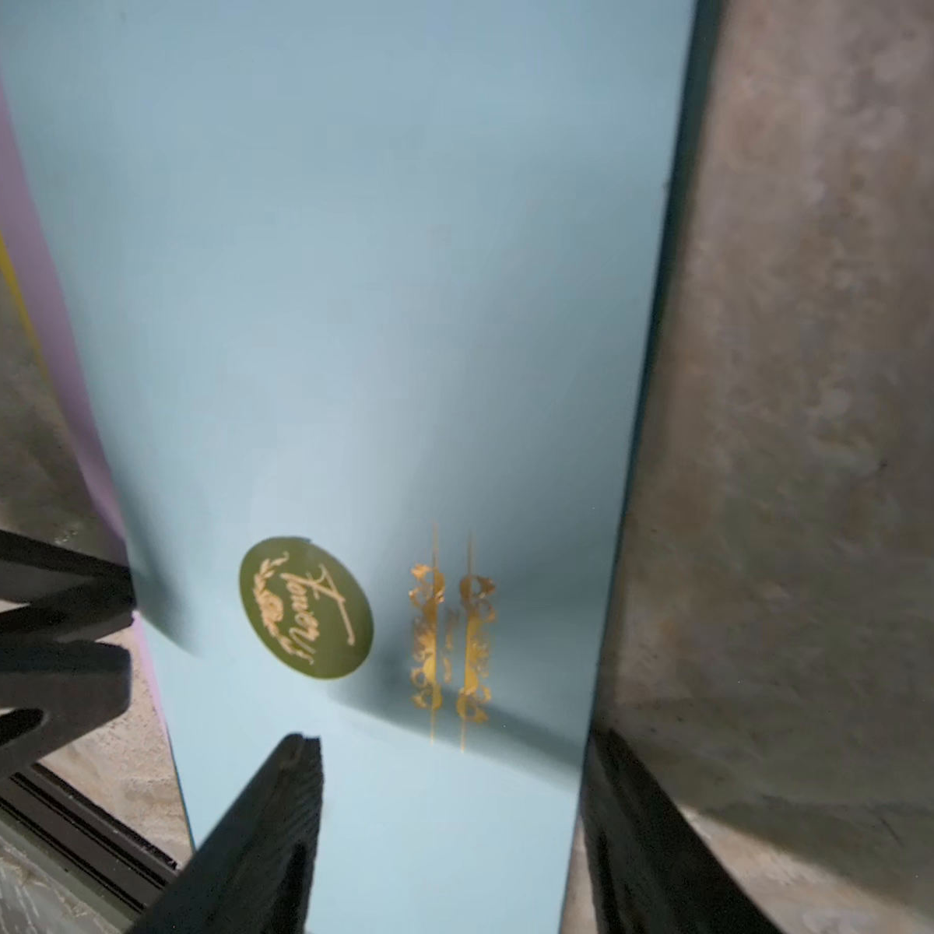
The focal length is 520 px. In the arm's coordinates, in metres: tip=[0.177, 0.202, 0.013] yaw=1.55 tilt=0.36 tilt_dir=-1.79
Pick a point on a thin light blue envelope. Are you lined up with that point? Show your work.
Thin light blue envelope: at (351, 196)
Going straight down, the gripper lands at: (465, 707)
Offset right in the picture: about -0.020 m
Offset up in the picture: about 0.088 m
Picture right, in the arm's axes = (cos(yaw), sin(yaw)) = (cos(1.55), sin(1.55)) = (0.021, 1.000)
Picture up, in the arm's axes = (-sin(yaw), cos(yaw)) = (-1.000, 0.021)
Move = offset right * picture right + offset up * picture up = -0.020 * (0.021, 1.000) + 0.088 * (-1.000, 0.021) = (-0.088, -0.018) m
Target = tip + move = (0.177, 0.202) + (-0.088, -0.018) = (0.089, 0.184) m
Distance to move = sqrt((-0.088)^2 + (-0.018)^2) = 0.090 m
Lined up (within 0.02 m)? 0.090 >= 0.02, so no
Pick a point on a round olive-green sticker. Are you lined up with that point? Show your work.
Round olive-green sticker: at (304, 601)
Going straight down, the gripper lands at: (465, 707)
Offset right in the picture: about -0.036 m
Offset up in the picture: about 0.015 m
Picture right, in the arm's axes = (cos(yaw), sin(yaw)) = (cos(1.55), sin(1.55)) = (0.021, 1.000)
Picture up, in the arm's axes = (-sin(yaw), cos(yaw)) = (-1.000, 0.021)
Move = offset right * picture right + offset up * picture up = -0.036 * (0.021, 1.000) + 0.015 * (-1.000, 0.021) = (-0.016, -0.036) m
Target = tip + move = (0.177, 0.202) + (-0.016, -0.036) = (0.161, 0.166) m
Distance to move = sqrt((-0.016)^2 + (-0.036)^2) = 0.039 m
Lined up (within 0.02 m)? 0.039 >= 0.02, so no
